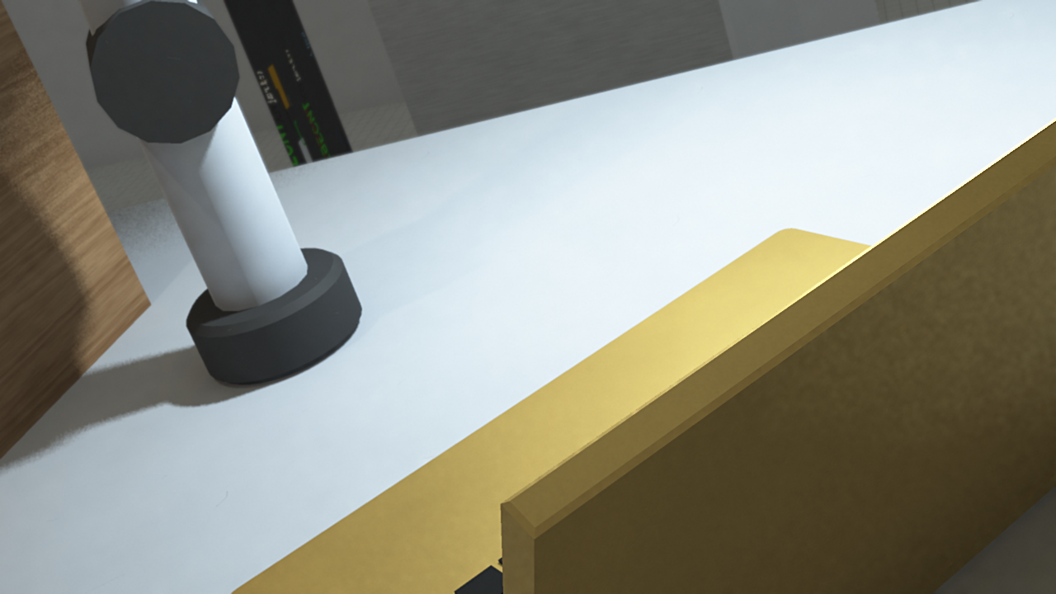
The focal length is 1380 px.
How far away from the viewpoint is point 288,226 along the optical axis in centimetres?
69.4

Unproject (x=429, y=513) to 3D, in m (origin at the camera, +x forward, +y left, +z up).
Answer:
(0.514, 0.037, -0.081)

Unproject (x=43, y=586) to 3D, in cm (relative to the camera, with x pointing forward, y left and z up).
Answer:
(58.0, 20.4, -12.2)

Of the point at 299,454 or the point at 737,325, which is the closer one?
the point at 737,325

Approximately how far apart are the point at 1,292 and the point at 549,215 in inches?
11.55

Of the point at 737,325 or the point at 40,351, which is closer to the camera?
the point at 737,325

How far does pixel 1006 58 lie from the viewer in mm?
754

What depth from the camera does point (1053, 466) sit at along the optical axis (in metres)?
0.422

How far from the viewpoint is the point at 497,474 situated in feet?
1.716

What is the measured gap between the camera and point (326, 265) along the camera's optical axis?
0.703 meters

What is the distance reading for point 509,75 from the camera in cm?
202.8

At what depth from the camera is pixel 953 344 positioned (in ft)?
0.921

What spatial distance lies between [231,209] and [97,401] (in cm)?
14.6

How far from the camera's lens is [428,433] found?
591 millimetres

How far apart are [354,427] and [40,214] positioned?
25.7 centimetres

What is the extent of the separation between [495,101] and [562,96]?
0.102 m

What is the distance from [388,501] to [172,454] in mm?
165

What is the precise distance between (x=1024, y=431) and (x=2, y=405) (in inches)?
20.88

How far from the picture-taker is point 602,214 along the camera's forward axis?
2.428ft

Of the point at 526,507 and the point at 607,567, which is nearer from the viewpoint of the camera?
the point at 526,507

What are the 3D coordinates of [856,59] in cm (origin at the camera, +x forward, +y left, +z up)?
(82.4, -19.7, 14.2)

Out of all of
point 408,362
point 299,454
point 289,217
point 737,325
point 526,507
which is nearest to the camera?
point 526,507

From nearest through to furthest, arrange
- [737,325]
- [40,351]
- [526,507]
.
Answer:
1. [526,507]
2. [737,325]
3. [40,351]
